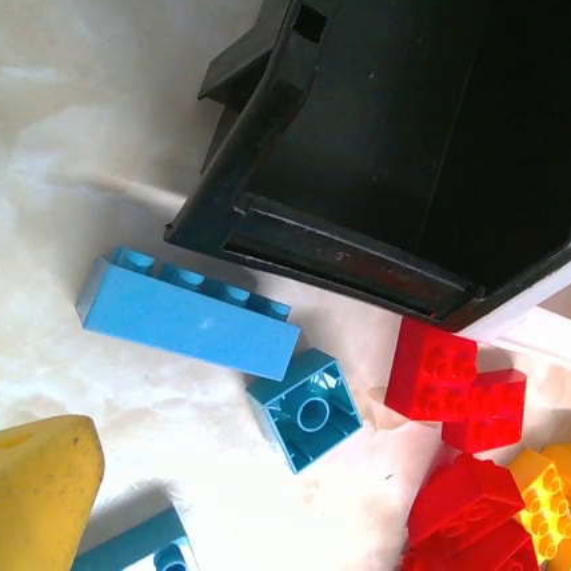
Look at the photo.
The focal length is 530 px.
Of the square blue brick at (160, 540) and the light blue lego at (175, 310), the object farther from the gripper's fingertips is the square blue brick.
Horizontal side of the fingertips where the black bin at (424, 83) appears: right
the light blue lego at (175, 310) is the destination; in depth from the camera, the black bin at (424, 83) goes closer
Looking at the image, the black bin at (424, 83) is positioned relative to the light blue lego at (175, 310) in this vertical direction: up.
